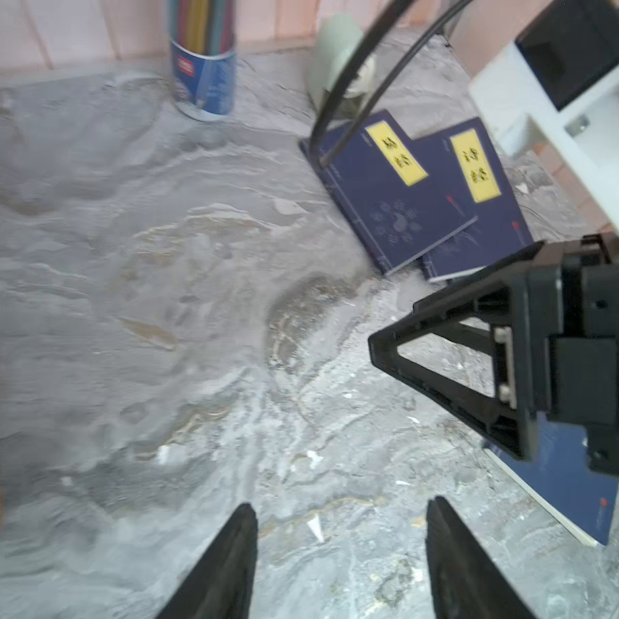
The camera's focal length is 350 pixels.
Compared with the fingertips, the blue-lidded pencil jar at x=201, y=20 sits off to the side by 4.8 in left.
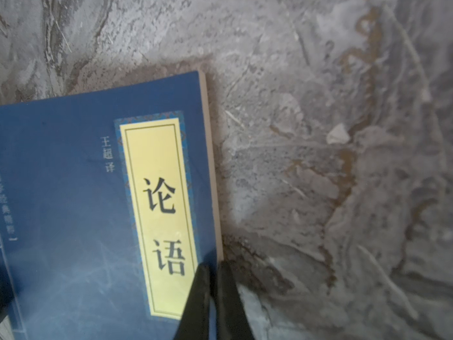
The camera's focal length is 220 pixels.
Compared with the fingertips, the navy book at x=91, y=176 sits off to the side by 2.3 in left.
